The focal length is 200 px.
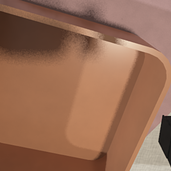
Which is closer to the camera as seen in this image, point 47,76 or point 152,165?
point 47,76

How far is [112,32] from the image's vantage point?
0.661ft

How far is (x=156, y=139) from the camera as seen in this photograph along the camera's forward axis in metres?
0.32

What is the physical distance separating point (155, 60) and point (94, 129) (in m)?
0.15

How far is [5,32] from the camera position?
0.25 metres

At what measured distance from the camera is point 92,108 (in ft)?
0.96

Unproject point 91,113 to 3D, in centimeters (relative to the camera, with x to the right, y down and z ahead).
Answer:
(0.9, 4.2, 29.7)

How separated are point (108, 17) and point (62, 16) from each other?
6.5 cm

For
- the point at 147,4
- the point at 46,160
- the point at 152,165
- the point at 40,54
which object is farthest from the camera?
the point at 152,165

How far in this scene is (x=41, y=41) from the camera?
10.03 inches

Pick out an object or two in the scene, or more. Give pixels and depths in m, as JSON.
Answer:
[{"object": "bin", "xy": [64, 90], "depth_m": 0.282}]

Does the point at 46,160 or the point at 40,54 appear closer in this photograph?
the point at 40,54

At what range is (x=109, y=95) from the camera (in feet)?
0.94

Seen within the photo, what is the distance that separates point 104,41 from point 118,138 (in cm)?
14.2

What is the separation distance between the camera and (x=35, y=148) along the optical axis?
324 millimetres

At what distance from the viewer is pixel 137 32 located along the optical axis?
0.828 ft

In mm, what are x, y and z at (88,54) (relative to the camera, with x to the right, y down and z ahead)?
(4, -41, 261)

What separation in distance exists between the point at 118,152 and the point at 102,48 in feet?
0.48
